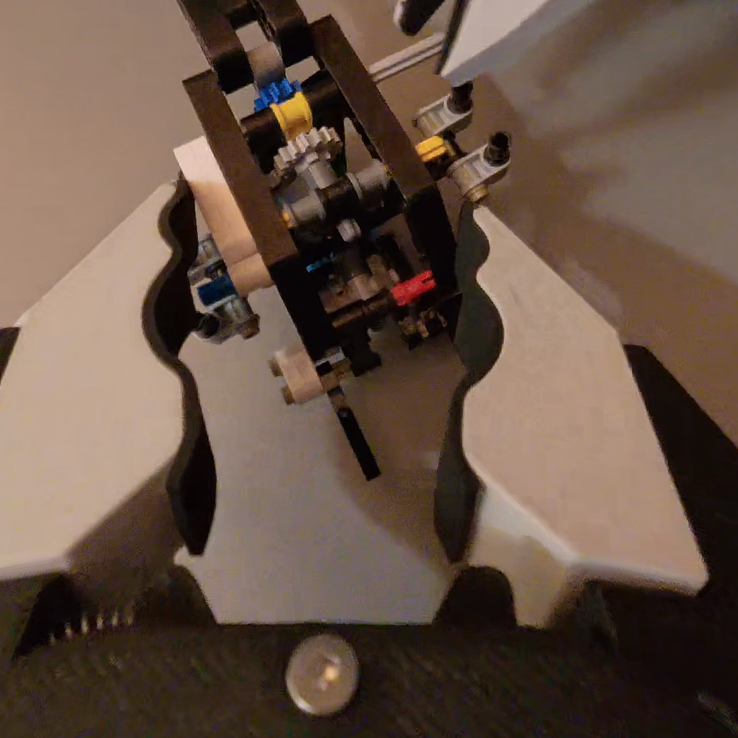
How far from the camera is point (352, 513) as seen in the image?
0.617 feet

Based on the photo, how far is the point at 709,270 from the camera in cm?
18.7

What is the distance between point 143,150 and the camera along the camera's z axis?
197mm

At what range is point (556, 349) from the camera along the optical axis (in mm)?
92

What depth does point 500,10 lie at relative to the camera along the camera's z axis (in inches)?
4.37

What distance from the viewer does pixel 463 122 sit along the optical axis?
5.83 inches

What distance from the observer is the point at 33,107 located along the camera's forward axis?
0.656 feet

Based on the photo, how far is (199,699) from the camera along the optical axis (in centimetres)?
5.4
